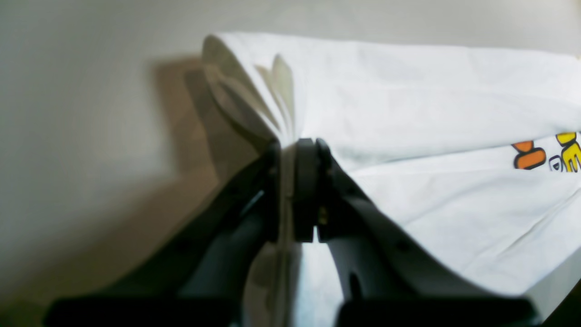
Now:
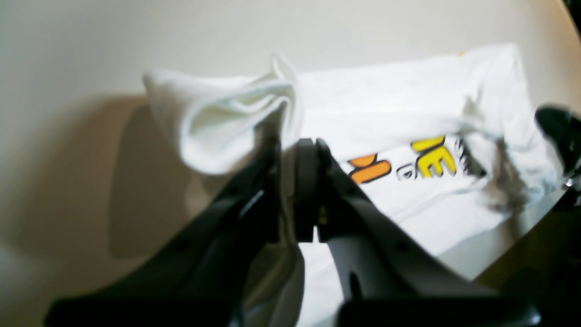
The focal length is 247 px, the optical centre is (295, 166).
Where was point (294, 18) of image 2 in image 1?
out of view
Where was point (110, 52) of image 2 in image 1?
out of view
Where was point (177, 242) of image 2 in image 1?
on the gripper
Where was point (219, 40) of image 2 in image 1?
out of view
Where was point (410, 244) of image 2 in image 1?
on the gripper
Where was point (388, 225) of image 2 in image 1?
on the gripper
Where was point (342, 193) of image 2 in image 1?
on the gripper
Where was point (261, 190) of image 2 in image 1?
on the gripper
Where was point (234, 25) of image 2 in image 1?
out of view
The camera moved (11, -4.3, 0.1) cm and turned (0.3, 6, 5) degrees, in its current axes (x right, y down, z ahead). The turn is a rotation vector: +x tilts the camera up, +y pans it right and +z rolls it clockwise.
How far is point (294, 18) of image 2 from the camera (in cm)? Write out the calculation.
Match in image 1: out of view, so can't triangulate
Depth by eye ≈ 23.4 cm
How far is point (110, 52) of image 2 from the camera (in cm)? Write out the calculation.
Match in image 1: out of view, so can't triangulate
Depth by eye ≈ 16.2 cm
